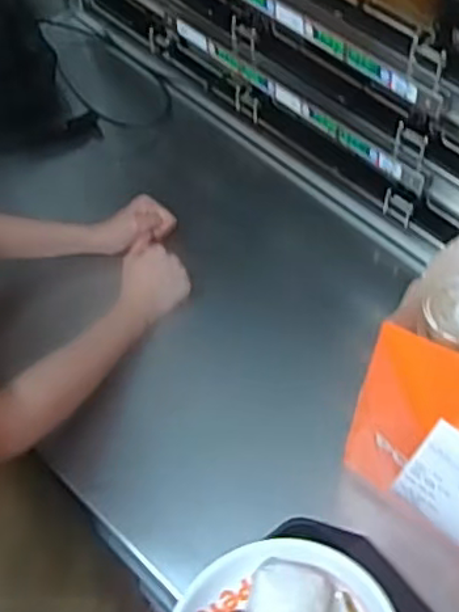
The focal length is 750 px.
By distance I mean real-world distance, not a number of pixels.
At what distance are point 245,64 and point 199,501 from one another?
546mm

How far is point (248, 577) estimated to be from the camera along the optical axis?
74.8 centimetres

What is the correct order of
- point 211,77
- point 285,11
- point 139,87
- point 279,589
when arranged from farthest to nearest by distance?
point 139,87 → point 211,77 → point 285,11 → point 279,589

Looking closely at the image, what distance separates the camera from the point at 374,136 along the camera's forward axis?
876mm

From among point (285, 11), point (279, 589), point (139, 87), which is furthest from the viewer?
point (139, 87)

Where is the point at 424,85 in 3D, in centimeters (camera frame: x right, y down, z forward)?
(20.3, -22.9, 75.7)

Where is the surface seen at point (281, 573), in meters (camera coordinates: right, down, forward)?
(0.050, 0.251, 0.710)

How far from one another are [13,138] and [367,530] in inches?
28.22

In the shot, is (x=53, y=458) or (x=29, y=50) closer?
(x=53, y=458)

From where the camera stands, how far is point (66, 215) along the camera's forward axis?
119.6 centimetres

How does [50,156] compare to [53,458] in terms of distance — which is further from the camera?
[50,156]

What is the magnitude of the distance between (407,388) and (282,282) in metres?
0.452

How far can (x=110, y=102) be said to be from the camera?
1336 mm

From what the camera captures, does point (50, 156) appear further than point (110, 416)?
Yes

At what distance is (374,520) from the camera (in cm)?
82.3

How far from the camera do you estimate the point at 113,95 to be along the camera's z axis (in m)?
1.326

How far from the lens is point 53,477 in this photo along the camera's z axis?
0.873m

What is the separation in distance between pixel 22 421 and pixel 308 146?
523 mm

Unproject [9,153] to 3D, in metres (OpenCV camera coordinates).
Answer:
(-0.309, -0.217, 1.104)

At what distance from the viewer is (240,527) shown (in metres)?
0.829

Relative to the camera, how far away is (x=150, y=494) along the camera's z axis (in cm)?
83.6

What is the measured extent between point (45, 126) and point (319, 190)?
40.5cm

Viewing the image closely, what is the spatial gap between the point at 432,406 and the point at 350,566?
216mm
